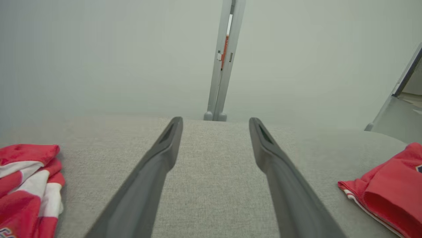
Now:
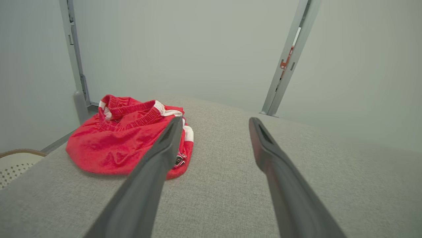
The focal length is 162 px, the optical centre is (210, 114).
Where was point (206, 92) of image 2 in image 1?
[138, 98]
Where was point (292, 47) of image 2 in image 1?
[227, 37]
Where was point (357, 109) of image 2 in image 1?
[299, 94]
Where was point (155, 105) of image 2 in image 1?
out of view
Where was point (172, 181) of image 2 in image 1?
out of view
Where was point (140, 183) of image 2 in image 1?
on the gripper
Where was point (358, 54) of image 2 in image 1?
[293, 37]
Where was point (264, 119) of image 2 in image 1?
[200, 129]
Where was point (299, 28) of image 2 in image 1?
[230, 15]
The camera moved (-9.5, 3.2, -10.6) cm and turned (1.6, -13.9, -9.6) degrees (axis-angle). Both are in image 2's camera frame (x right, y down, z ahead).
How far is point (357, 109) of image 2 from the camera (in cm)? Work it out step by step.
Match in image 1: (299, 94)
Lens distortion: too large to triangulate
Estimated depth ≈ 73.3 cm
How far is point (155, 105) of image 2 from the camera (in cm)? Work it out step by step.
Match in image 1: out of view, so can't triangulate
Estimated depth ≈ 29.3 cm
